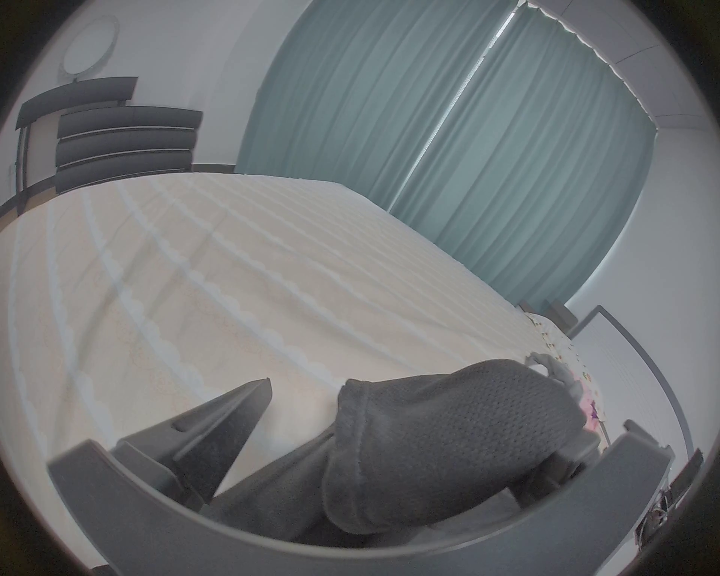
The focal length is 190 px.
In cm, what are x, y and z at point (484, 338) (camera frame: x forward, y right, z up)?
(41.6, 30.5, -12.3)

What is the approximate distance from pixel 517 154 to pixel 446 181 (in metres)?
0.547

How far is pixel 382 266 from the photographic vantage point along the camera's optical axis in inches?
16.93

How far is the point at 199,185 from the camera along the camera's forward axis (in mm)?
322

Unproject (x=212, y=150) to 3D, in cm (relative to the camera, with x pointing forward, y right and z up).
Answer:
(126.8, -134.2, 126.2)

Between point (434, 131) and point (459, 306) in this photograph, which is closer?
point (459, 306)

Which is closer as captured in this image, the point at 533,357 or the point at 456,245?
the point at 533,357

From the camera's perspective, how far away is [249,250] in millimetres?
255

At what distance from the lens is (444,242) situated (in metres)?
1.319

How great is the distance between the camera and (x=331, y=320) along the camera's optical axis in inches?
9.13

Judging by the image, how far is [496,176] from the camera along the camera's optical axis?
101.4cm

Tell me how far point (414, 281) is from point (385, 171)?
3.749 feet

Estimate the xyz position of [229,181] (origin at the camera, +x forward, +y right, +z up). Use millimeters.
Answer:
(411, -342, 281)

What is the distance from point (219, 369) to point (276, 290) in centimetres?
11.6

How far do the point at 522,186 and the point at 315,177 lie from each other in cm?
156.0

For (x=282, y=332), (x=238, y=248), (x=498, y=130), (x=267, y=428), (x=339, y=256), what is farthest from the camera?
(x=498, y=130)

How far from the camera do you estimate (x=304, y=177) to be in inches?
58.71

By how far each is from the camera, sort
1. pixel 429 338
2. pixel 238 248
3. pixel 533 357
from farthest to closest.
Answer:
1. pixel 533 357
2. pixel 429 338
3. pixel 238 248

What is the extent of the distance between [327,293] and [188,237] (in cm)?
21.3

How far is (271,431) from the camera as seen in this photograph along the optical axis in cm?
11.4

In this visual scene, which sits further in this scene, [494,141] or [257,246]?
[494,141]

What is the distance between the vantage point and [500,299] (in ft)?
3.019

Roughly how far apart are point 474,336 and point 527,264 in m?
1.307
